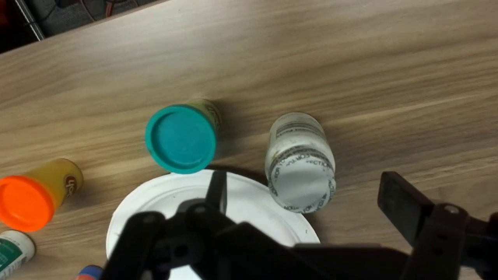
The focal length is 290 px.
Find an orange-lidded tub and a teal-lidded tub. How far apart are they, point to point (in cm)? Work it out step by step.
Orange-lidded tub: at (46, 191), depth ≈ 23.4 cm
Teal-lidded tub: at (182, 140), depth ≈ 20.1 cm
Gap across the image ≈ 12.6 cm
Depth gap = 23.4 - 20.1 = 3.3 cm
Distance = sqrt(gap across the image^2 + depth gap^2) = sqrt(12.6^2 + 3.3^2) = 13.0 cm
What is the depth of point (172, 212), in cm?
28.2
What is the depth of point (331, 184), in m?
0.165
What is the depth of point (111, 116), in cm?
25.6
